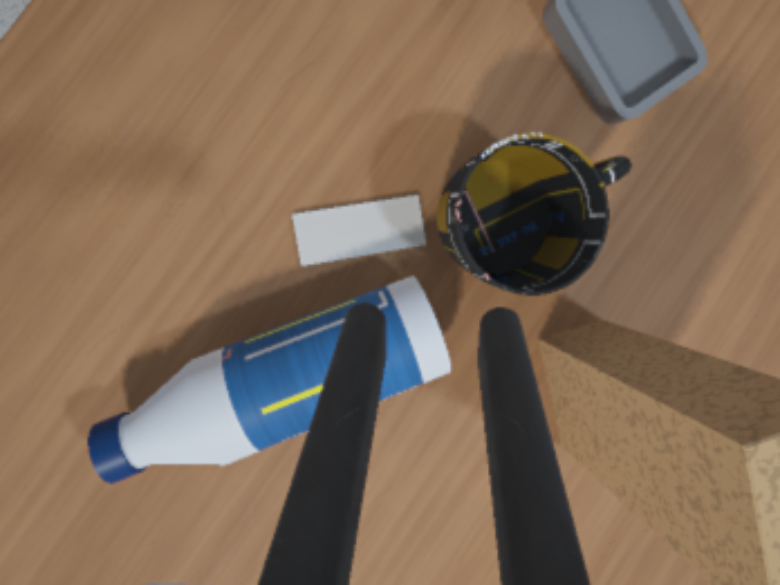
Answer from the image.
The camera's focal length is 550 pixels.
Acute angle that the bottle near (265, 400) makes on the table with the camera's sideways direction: 20°
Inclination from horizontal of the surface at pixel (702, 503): 90°
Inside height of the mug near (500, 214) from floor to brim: 59 millimeters
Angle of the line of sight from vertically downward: 10°
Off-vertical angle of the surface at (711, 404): 0°
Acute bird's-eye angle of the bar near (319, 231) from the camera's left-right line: 10°
